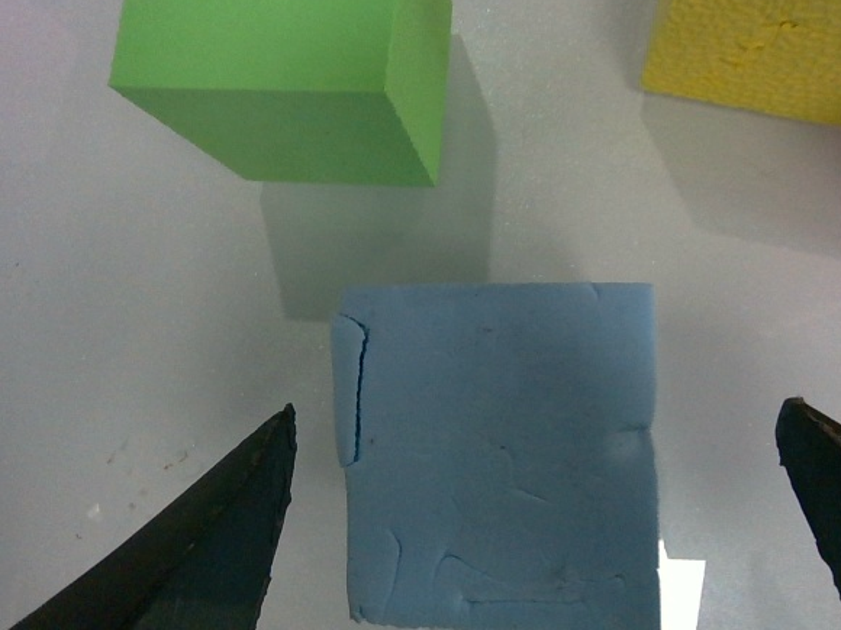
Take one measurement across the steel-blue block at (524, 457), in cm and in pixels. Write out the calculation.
Real span ≈ 5.6 cm
Edge pixels: (340, 460), (654, 455)
Span in the image = √((654 - 340)² + (460 - 455)²) = 314 px
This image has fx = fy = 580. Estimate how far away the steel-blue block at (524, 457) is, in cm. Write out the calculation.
Depth = focal length × real span / span in the image = 580 × 5.6 / 314 = 10.3 cm
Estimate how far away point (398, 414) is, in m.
0.106
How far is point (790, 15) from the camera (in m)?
0.126
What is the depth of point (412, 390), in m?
0.107
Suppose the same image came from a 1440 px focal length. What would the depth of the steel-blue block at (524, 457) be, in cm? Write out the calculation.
Depth = focal length × real span / span in the image = 1440 × 5.6 / 314 = 25.7 cm
